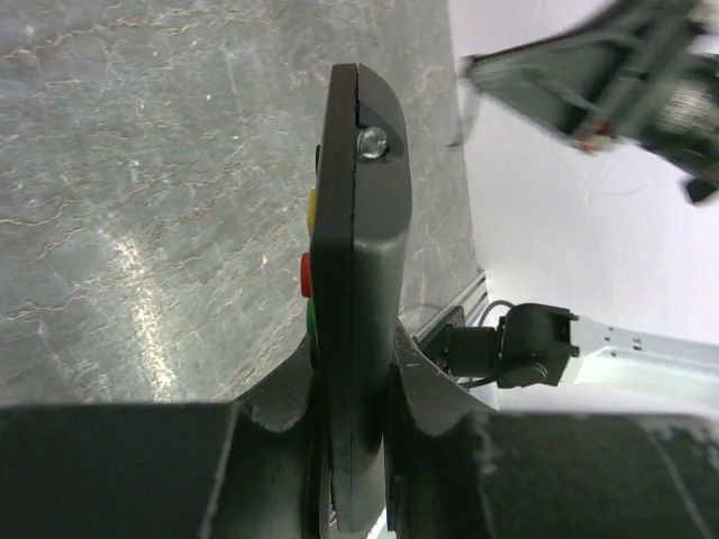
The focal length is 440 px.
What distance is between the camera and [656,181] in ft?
2.198

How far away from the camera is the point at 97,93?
0.596 ft

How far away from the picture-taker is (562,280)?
76.2 cm

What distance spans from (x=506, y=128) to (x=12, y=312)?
738mm

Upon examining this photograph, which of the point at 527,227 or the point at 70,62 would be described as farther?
the point at 527,227

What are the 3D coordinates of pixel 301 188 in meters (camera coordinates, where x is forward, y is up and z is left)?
(0.311, 0.058, 0.046)

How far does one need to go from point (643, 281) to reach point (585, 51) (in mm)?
571

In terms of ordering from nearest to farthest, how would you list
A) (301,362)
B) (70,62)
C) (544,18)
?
(301,362) → (70,62) → (544,18)

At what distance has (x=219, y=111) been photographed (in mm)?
244

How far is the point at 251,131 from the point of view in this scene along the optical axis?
26.7cm

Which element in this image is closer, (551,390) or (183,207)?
(183,207)

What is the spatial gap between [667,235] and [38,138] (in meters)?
0.787

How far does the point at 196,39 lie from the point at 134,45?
0.041m

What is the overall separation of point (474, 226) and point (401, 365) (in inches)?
29.18

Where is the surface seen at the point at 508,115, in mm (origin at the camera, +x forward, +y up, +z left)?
(738, 262, -239)

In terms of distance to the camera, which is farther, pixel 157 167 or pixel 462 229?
pixel 462 229

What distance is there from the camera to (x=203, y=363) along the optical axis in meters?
0.224

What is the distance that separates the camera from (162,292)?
20.4 cm

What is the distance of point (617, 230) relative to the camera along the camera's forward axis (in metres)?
0.708

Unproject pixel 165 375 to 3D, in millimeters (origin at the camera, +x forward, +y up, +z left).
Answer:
(204, -49, 93)

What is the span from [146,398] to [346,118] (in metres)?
0.175

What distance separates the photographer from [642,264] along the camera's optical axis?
704mm

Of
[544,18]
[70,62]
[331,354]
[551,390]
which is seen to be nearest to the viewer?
[331,354]
